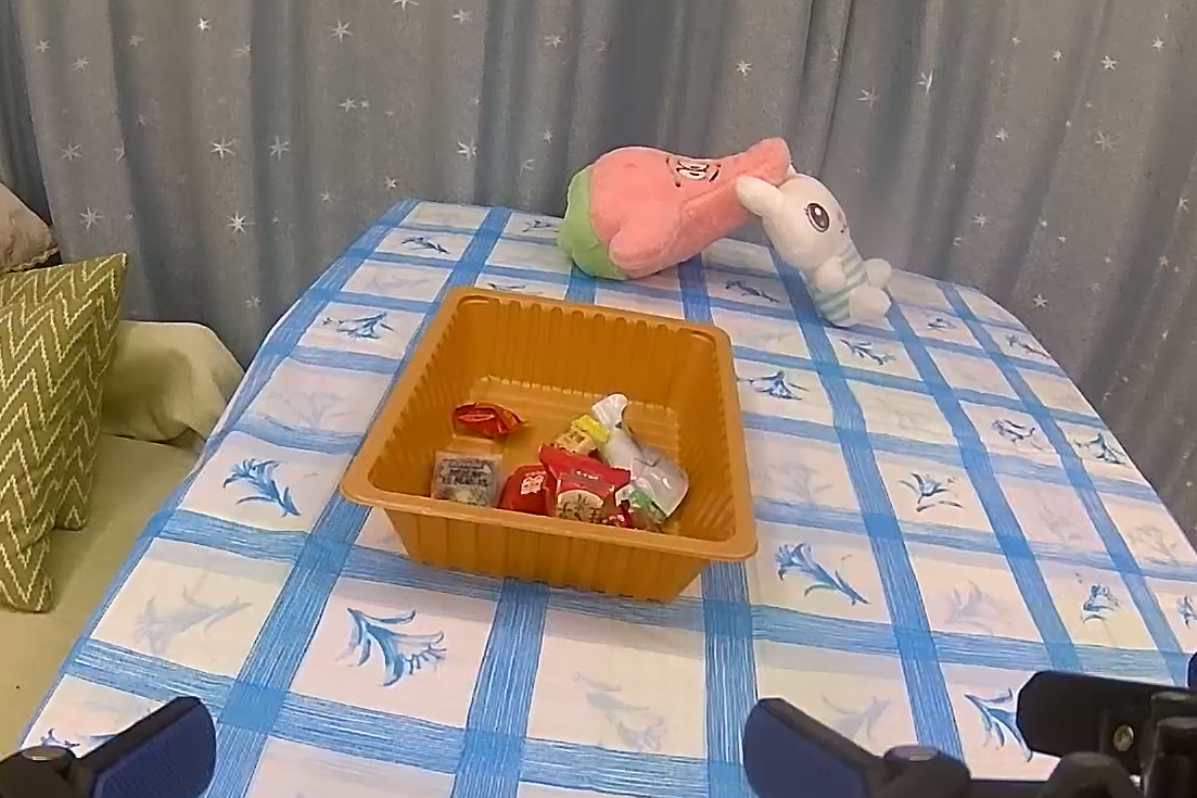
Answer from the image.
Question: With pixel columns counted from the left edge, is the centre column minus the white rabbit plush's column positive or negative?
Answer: negative

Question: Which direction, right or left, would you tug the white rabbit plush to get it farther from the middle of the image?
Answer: right

